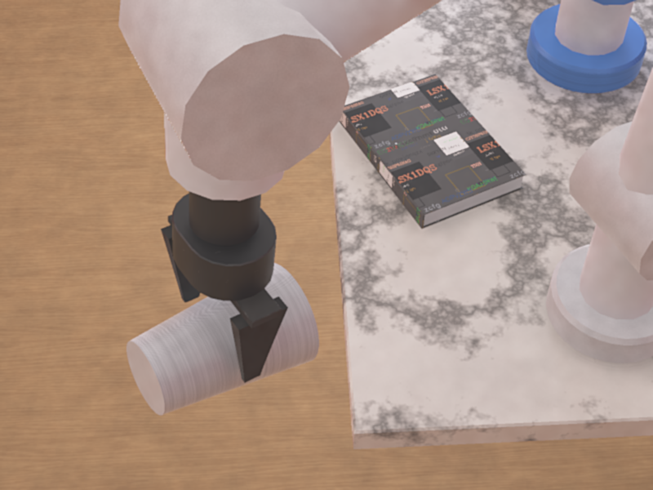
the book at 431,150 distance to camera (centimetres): 102.0
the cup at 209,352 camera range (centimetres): 64.0
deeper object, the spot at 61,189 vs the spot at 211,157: spot at 61,189
